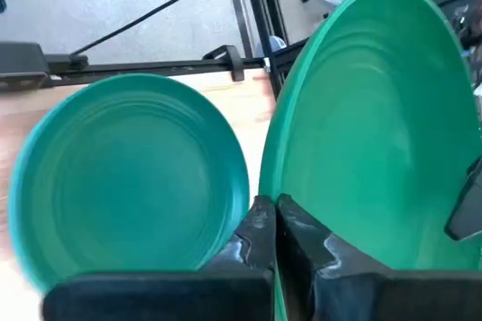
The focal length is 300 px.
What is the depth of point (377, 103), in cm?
18.7
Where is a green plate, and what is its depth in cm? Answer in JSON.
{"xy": [128, 199], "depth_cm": 31.2}
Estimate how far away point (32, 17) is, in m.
0.290
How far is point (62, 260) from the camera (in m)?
0.253
